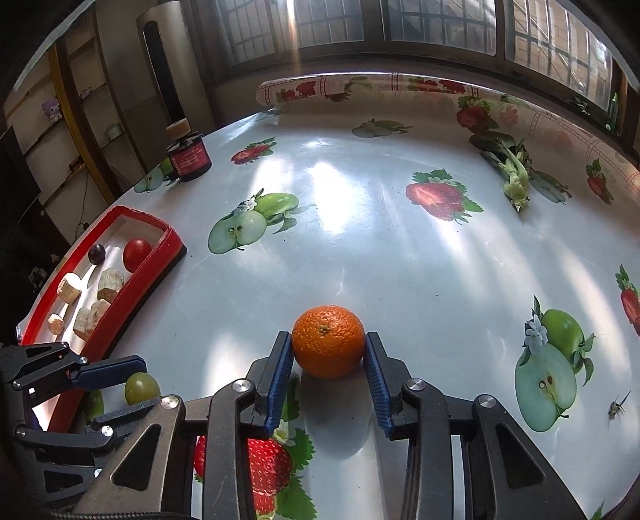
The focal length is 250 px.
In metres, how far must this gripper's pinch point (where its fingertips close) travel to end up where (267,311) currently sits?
0.048

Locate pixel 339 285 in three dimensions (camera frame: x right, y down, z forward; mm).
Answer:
(8, 6, 158)

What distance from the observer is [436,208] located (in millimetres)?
194

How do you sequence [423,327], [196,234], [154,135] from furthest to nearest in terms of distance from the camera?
[154,135] → [196,234] → [423,327]

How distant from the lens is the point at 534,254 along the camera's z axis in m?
0.151

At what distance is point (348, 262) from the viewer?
0.169 m

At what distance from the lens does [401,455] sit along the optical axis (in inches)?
3.63

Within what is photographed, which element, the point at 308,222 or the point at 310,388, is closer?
the point at 310,388

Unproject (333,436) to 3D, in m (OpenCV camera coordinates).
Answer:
(0.004, 0.079, 0.103)

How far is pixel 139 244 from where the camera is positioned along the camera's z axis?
7.09 inches

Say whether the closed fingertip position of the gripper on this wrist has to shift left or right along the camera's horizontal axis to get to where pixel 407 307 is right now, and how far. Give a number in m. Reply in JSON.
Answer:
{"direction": "right", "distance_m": 0.047}

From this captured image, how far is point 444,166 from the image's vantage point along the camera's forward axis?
24.1 centimetres

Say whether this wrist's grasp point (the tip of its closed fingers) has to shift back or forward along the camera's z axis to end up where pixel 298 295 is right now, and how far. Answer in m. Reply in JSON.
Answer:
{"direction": "forward", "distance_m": 0.028}

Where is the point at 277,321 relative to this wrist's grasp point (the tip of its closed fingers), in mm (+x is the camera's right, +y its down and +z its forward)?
(-31, -8, 19)

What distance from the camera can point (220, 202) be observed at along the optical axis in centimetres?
24.6

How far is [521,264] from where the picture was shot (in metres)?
0.148

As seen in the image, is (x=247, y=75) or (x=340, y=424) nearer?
(x=340, y=424)

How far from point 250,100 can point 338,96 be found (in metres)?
1.467

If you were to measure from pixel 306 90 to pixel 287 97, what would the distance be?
44 millimetres

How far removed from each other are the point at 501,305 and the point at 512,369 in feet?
0.146

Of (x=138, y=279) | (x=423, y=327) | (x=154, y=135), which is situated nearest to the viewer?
(x=423, y=327)

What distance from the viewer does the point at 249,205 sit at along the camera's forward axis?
0.232 m

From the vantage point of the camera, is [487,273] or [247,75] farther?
[247,75]

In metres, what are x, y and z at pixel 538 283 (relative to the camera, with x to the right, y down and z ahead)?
(0.161, 0.005, 0.135)

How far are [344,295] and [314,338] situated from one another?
0.051 meters

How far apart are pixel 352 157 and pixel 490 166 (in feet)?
0.590

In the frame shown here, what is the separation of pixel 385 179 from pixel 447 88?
0.213 meters
